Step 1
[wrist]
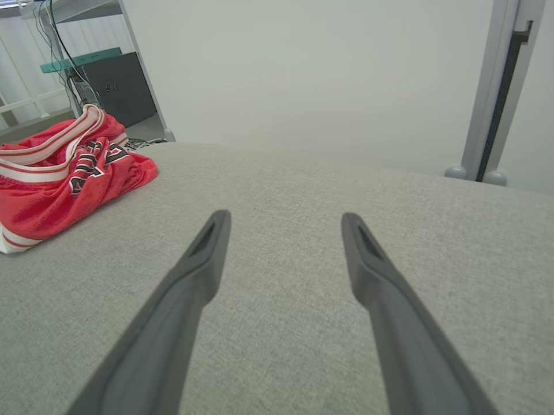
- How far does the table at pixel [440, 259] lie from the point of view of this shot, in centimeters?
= 21.3
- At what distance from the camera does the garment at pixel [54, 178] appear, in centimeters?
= 33.8
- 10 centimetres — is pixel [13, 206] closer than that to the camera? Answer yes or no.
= No.
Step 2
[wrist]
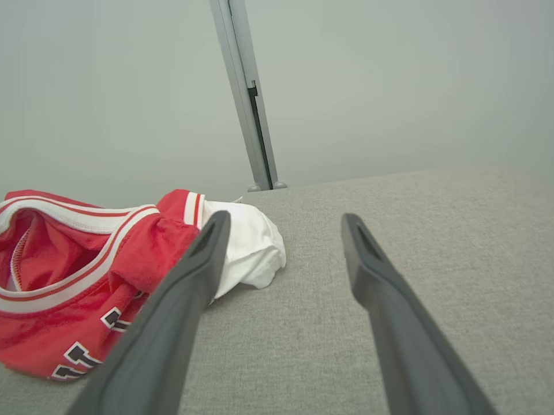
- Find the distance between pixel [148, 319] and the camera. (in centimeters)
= 6.6
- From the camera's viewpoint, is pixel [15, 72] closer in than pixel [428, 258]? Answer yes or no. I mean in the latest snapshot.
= No.
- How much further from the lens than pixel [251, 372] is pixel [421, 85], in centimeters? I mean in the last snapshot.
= 41.0
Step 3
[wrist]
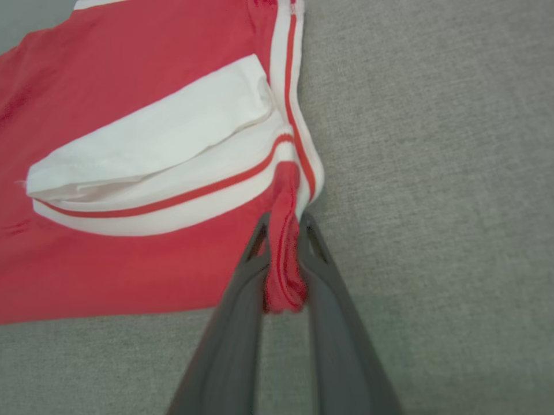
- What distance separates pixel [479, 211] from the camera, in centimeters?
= 10.8
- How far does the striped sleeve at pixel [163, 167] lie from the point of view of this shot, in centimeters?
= 13.5
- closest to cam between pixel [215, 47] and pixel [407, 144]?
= pixel [407, 144]
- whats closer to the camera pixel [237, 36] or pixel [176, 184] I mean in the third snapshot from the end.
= pixel [176, 184]
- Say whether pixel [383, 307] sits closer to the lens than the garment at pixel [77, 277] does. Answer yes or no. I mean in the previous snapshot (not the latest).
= Yes.
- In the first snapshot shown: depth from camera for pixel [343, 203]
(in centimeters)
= 30.0
